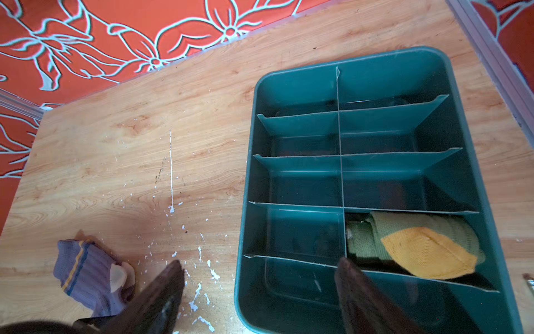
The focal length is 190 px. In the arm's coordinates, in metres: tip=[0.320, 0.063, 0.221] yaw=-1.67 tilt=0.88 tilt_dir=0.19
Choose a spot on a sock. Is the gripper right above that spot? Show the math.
Sock: at (97, 280)
Spot straight below the gripper: (303, 248)
Offset right in the image ≈ -0.390 m
Offset up in the image ≈ -0.056 m
Image right, in the arm's axes = (cos(yaw), sin(yaw)) = (cos(-1.67), sin(-1.67)) = (-0.099, -0.995)
Image up, in the arm's axes = (-sin(yaw), cos(yaw)) = (0.995, -0.099)
Move = offset right × image right + offset up × image up = -0.390 × (-0.099, -0.995) + (-0.056) × (0.995, -0.099) = (-0.017, 0.394) m
Goal = tip + move = (0.320, 0.063) + (-0.017, 0.394) = (0.303, 0.457) m
Distance to move = √((-0.017)² + 0.394²) = 0.394 m
Lined up (within 0.02 m)? 0.394 ≥ 0.02, so no
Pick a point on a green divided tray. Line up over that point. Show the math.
Green divided tray: at (360, 144)
Spot straight below the gripper: (303, 248)
Offset right in the image ≈ 0.100 m
Offset up in the image ≈ 0.143 m
Image right, in the arm's axes = (cos(yaw), sin(yaw)) = (cos(-1.67), sin(-1.67)) = (-0.099, -0.995)
Image up, in the arm's axes = (-sin(yaw), cos(yaw)) = (0.995, -0.099)
Move = offset right × image right + offset up × image up = 0.100 × (-0.099, -0.995) + 0.143 × (0.995, -0.099) = (0.132, -0.114) m
Goal = tip + move = (0.320, 0.063) + (0.132, -0.114) = (0.452, -0.051) m
Distance to move = √(0.132² + (-0.114)²) = 0.174 m
Lined up to begin with (within 0.02 m)? 0.174 ≥ 0.02, so no
